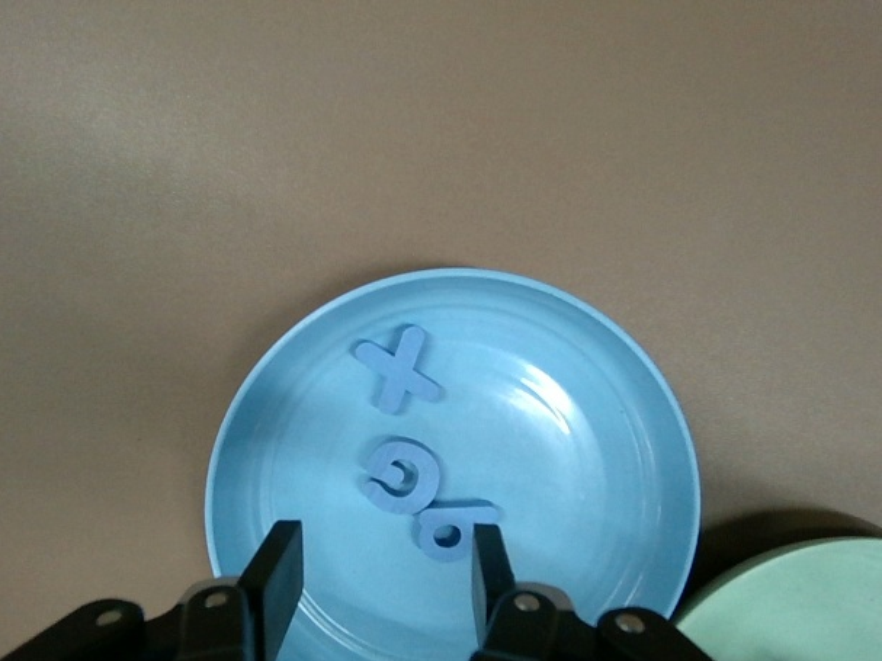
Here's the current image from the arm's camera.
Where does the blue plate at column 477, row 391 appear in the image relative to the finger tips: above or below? above
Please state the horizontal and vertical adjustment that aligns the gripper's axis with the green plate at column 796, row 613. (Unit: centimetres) right by 18.0 cm, down by 6.3 cm
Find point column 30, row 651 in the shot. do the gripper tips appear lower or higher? higher
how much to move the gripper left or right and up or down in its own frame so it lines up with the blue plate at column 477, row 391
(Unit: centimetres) right by 3.4 cm, up by 4.0 cm
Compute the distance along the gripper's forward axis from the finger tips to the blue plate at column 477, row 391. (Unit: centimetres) 7.8 cm
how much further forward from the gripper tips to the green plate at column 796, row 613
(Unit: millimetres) 84 mm
